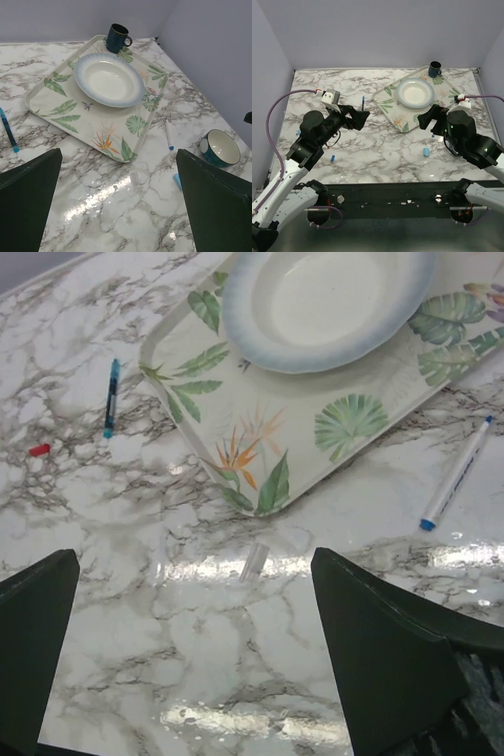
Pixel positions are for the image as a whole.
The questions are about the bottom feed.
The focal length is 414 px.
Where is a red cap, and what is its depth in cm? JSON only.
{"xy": [39, 450], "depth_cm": 59.8}
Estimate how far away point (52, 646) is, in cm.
12.6
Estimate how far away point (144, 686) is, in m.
0.441
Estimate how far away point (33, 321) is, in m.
0.686
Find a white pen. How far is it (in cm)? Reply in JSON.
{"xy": [457, 473], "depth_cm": 35.5}
